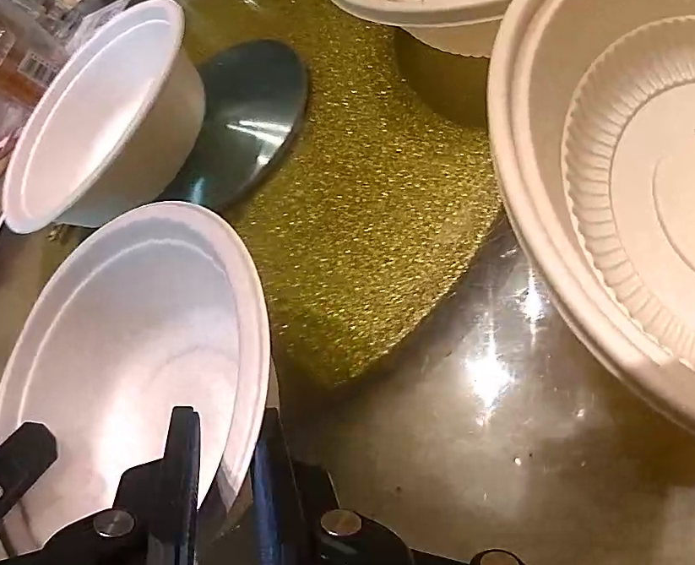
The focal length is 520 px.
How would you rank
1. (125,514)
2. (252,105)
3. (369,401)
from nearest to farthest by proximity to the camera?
(125,514), (369,401), (252,105)

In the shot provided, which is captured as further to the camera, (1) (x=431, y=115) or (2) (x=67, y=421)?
(1) (x=431, y=115)

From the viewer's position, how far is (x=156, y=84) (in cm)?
20.0

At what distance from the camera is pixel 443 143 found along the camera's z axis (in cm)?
20.1

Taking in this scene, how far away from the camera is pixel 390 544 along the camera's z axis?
0.250ft

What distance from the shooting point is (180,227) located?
14.4cm

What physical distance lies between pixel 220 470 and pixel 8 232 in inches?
16.94

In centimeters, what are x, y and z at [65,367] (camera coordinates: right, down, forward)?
(-10.1, 3.1, 16.8)

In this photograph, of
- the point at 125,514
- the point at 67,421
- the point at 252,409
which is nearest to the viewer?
the point at 125,514

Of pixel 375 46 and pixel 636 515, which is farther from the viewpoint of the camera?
pixel 375 46

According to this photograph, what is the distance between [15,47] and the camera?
1.173 feet

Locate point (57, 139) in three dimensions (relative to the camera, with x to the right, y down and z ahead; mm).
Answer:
(-178, -94, 284)

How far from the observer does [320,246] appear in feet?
0.693

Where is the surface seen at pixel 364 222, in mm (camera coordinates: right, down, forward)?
(7, -23, 205)

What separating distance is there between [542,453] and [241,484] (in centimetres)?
10.9

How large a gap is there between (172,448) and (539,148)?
0.359 ft

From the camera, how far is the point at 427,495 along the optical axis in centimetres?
17.4

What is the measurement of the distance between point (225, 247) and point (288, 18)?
0.211 meters

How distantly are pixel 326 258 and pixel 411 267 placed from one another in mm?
37

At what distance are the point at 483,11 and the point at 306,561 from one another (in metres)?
0.149

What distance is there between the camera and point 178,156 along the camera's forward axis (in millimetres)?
240

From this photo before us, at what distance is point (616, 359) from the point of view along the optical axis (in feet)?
0.299

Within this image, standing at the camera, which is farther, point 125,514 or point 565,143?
point 565,143
